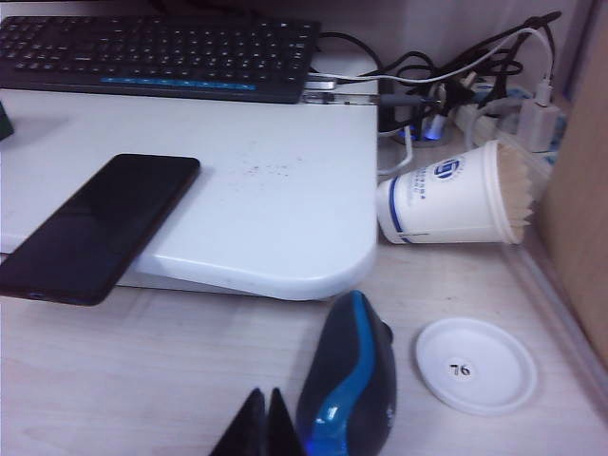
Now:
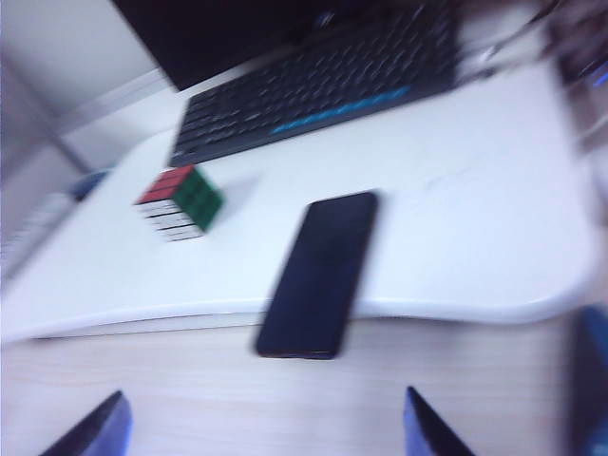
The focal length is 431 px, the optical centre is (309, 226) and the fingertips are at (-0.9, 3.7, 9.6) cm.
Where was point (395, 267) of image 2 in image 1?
[195, 231]
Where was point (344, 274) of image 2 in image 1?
[137, 224]
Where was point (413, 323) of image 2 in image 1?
[198, 298]
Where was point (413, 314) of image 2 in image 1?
[198, 280]
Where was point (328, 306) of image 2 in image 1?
[106, 252]
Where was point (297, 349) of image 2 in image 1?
[46, 289]
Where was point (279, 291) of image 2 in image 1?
[49, 227]
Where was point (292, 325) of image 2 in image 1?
[50, 263]
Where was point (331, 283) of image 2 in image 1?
[119, 230]
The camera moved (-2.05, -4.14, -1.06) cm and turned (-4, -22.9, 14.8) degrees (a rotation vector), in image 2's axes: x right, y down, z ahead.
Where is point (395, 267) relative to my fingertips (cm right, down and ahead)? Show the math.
Match in image 1: (195, 231)
Lens distortion: small
Corrected for the turn = (195, 231) rotated by (4, 22.9, -14.8) degrees = (369, 207)
Parallax in y = 207 − 267 = -60 px
Pixels from centre = 207 − 226 = -19 px
Depth = (focal length × move down − pixels from centre × move ahead) / parallax = (431 × (-4.14) − (-19) × (-1.06)) / (-60) = (-1784.34 − 20.14) / (-60) = -1804.48 / (-60) = 30.1 cm
Right of the camera = (x − centre x) × depth / focal length = (395 − 309) × 30.1 / 431 = 6.0 cm
Down from the camera = (y − centre y) × depth / focal length = (267 − 226) × 30.1 / 431 = 2.9 cm
From the fingertips = (right, down, depth) − fingertips = (6.0, 2.9, 30.1) − (-0.9, 3.7, 9.6) = (6.9, -0.8, 20.5) cm
Between the fingers? no
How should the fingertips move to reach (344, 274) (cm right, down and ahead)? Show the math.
Match in image 1: (137, 224)
Lens distortion: small
Corrected for the turn = (137, 224) rotated by (4, 22.9, -14.8) degrees = (317, 215)
Parallax in y = 215 − 274 = -59 px
Pixels from centre = 215 − 226 = -11 px
Depth = (focal length × move down − pixels from centre × move ahead) / parallax = (431 × (-4.14) − (-11) × (-1.06)) / (-59) = (-1784.34 − 11.66) / (-59) = -1796 / (-59) = 30.4 cm
Right of the camera = (x − centre x) × depth / focal length = (344 − 309) × 30.4 / 431 = 2.5 cm
Down from the camera = (y − centre y) × depth / focal length = (274 − 226) × 30.4 / 431 = 3.4 cm
From the fingertips = (right, down, depth) − fingertips = (2.5, 3.4, 30.4) − (-0.9, 3.7, 9.6) = (3.4, -0.3, 20.8) cm
Between the fingers? no
